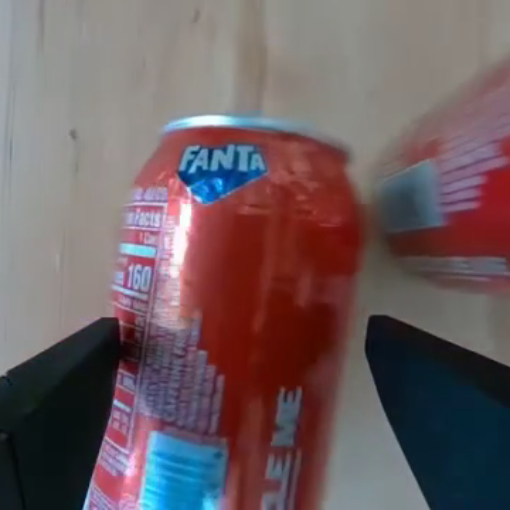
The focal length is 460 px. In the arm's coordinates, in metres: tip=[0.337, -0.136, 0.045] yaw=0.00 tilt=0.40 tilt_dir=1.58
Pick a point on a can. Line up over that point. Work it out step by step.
Can: at (238, 248)
Where the gripper would land: (248, 339)
Error right in the picture ≈ -0.003 m
Error up in the picture ≈ 0.020 m
Picture right, in the arm's axes = (cos(yaw), sin(yaw)) = (cos(0.00), sin(0.00)) = (1.000, 0.000)
Picture up, in the arm's axes = (-sin(yaw), cos(yaw)) = (0.000, 1.000)
Move = error right × picture right + error up × picture up = -0.003 × (1.000, 0.000) + 0.020 × (0.000, 1.000) = (-0.003, 0.020) m
New position = tip + move = (0.337, -0.136) + (-0.003, 0.020) = (0.334, -0.116) m
Distance to move = √((-0.003)² + 0.020²) = 0.02022 m
Lined up to begin with (within 0.02 m)? 0.02022 ≥ 0.02, so no
